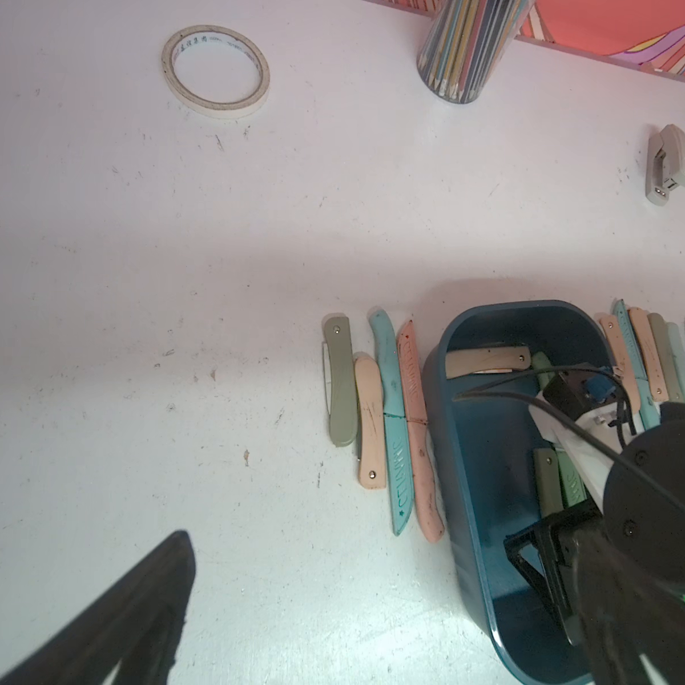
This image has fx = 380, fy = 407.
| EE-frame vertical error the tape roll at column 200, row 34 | up: 0.162 m |
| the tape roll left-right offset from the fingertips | left: 0.165 m |
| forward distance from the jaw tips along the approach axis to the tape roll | 0.375 m |
